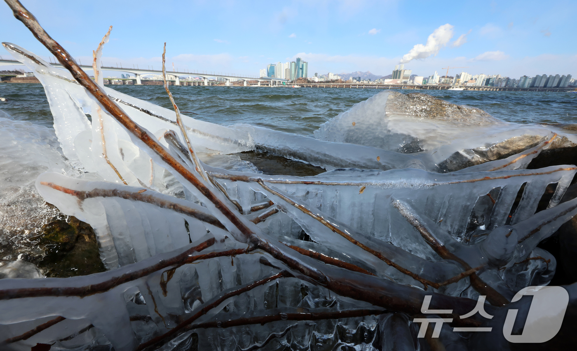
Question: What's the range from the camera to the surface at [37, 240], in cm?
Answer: 49.2 cm

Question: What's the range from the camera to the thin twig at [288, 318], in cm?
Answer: 38.4 cm

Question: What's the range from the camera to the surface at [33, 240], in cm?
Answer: 49.0 cm

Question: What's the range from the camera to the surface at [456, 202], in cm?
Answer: 52.9 cm

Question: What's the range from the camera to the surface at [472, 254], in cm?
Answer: 42.8 cm

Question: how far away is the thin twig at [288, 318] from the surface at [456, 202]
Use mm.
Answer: 382 mm

